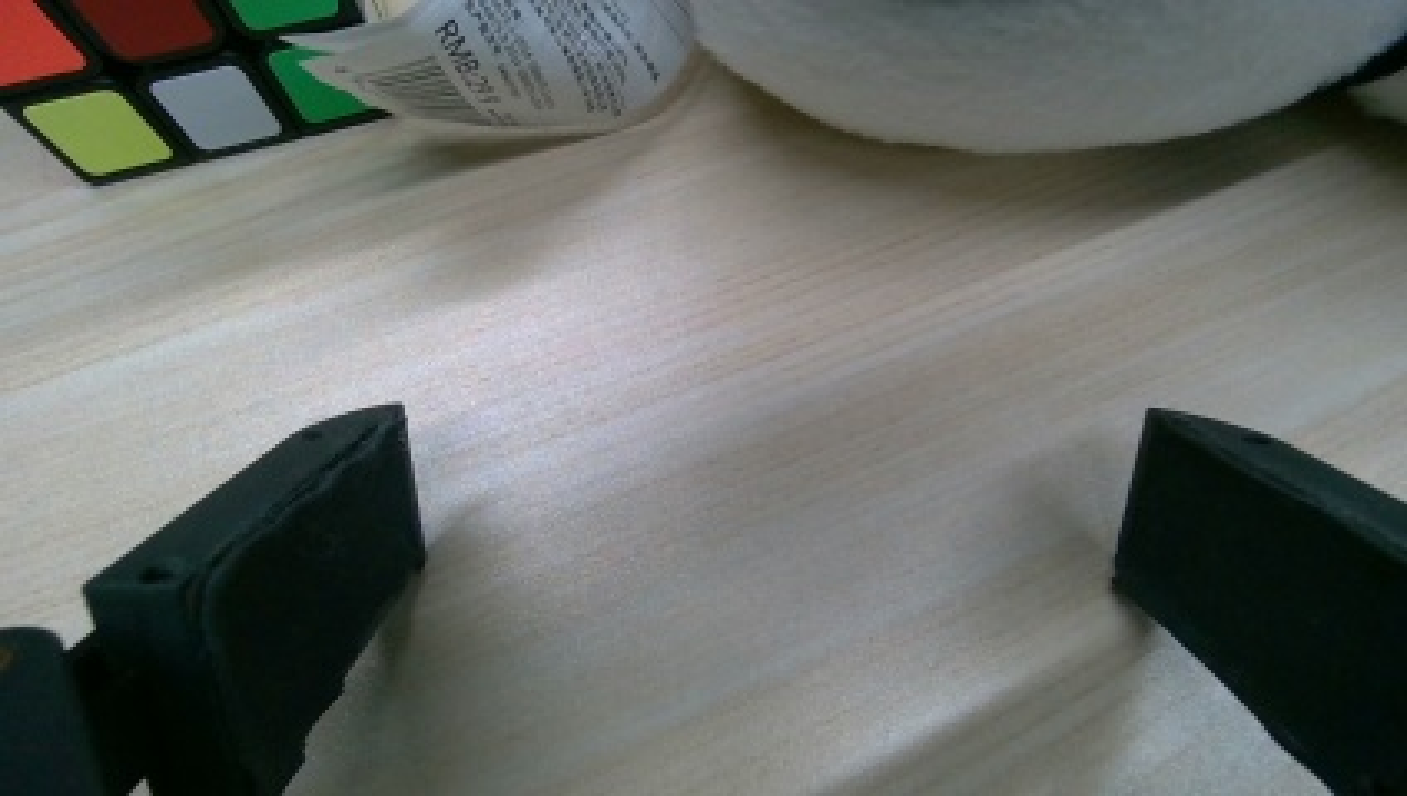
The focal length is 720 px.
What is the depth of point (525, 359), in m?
0.111
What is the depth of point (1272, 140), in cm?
13.1
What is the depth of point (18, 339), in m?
0.113
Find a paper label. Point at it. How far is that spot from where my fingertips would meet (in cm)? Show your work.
Where the fingertips would meet: pixel (764, 446), depth ≈ 11.4 cm
Paper label: pixel (565, 64), depth ≈ 11.2 cm
Forward = object depth - fingertip depth = 11.2 - 11.4 = -0.2 cm
Right of the fingertips ≈ -3.1 cm
Down from the fingertips ≈ -5.9 cm
Straight-line distance = √(forward² + right² + down²) = √((-0.2)² + (-3.1)² + (-5.9)²) = 6.7 cm
